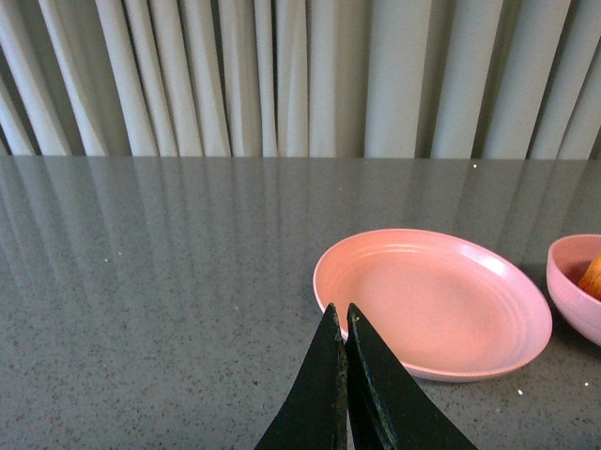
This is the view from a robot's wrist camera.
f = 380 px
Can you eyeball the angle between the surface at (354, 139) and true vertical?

2 degrees

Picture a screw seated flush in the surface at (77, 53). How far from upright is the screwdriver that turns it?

85 degrees

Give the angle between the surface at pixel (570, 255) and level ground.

64 degrees

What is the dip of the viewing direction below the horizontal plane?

28 degrees

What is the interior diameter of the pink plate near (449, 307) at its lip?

183 millimeters

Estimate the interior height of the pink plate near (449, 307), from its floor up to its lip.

25 millimeters

